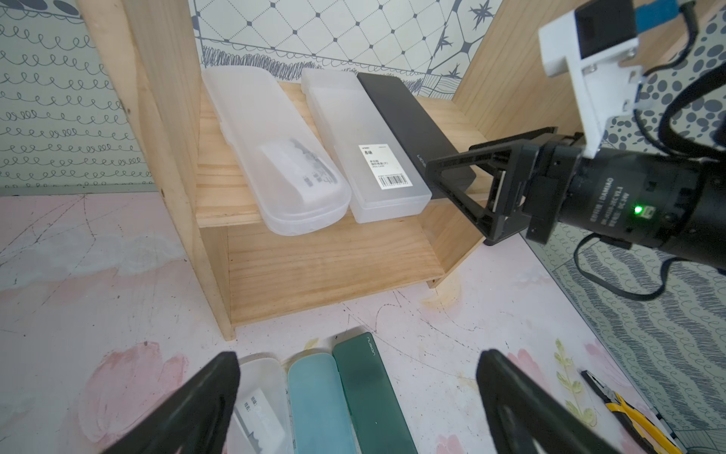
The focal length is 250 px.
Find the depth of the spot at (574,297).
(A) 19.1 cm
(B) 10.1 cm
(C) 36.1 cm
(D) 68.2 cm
(D)

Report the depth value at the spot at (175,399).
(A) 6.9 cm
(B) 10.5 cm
(A)

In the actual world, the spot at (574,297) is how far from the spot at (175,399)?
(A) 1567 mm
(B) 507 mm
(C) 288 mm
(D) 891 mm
(D)

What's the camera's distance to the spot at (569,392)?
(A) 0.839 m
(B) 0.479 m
(B)

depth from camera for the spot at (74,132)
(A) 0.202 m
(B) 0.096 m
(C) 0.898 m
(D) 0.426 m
(D)

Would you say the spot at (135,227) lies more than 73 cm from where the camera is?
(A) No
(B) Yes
(A)

